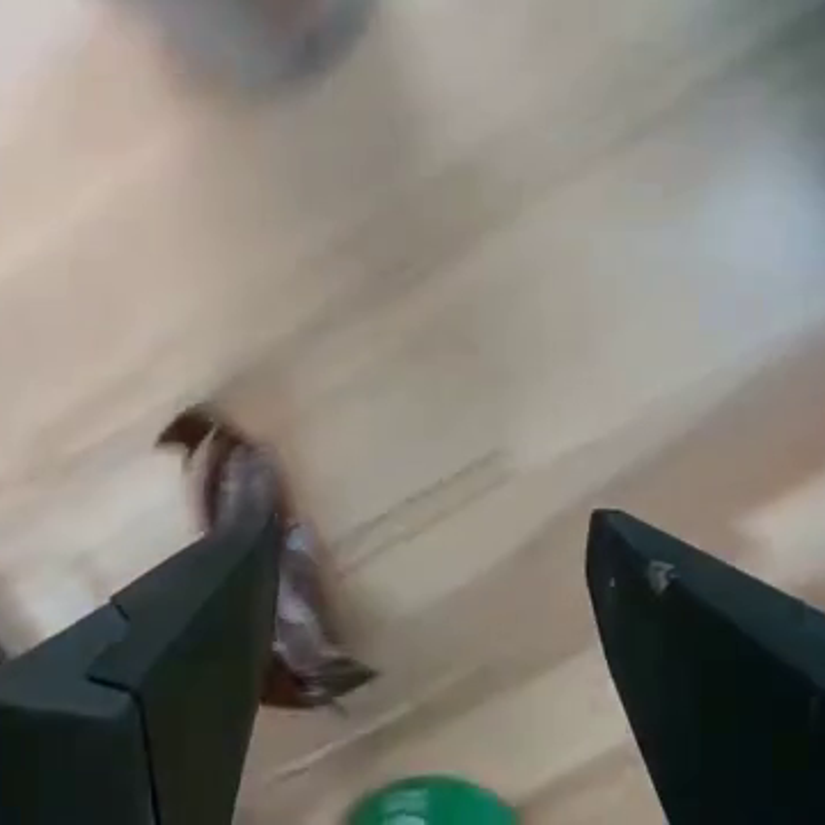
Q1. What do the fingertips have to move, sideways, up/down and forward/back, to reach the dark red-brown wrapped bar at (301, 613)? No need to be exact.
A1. 3 centimeters to the left; 7 centimeters down; 8 centimeters forward

